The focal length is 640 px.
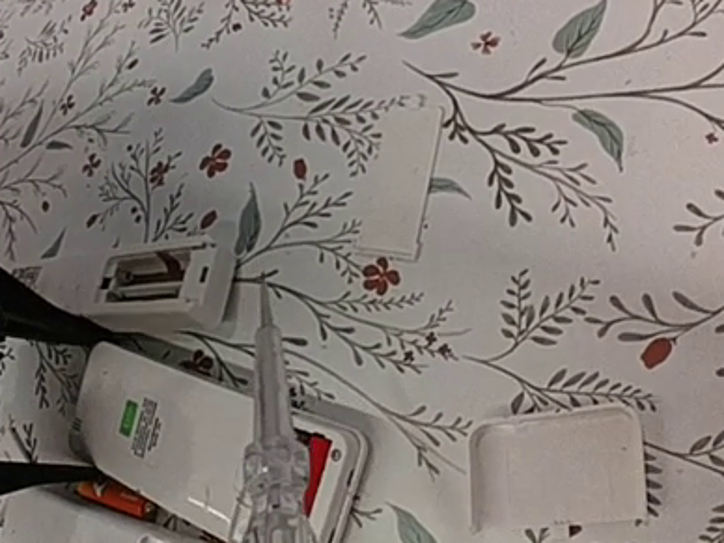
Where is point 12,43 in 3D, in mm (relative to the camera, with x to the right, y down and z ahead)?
(-270, -181, 424)

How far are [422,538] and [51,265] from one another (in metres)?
0.218

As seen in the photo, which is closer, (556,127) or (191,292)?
(556,127)

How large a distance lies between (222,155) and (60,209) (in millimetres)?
118

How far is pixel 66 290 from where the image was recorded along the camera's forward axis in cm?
28.1

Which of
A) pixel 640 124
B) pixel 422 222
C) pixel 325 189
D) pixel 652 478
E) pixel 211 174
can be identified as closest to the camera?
pixel 652 478

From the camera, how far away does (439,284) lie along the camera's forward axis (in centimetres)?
22.4

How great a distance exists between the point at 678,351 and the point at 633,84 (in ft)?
0.310

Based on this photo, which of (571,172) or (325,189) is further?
(325,189)

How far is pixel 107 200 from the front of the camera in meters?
0.314

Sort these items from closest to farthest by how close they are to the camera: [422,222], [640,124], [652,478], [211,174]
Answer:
[652,478] → [640,124] → [422,222] → [211,174]

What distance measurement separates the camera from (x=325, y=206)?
0.829 feet

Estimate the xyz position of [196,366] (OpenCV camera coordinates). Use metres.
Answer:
(-0.069, 0.040, 0.259)

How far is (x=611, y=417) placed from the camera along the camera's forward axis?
0.604 ft

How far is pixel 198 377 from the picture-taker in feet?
0.801

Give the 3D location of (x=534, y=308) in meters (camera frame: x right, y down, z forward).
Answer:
(0.057, 0.012, 0.206)

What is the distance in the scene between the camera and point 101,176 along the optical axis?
12.69 inches

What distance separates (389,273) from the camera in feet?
0.764

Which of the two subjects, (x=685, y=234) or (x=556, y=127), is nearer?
(x=685, y=234)

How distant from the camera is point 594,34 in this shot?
221mm

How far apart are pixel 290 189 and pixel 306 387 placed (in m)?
0.083

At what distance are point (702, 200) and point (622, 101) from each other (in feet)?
0.151

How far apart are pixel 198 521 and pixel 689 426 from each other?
179 mm
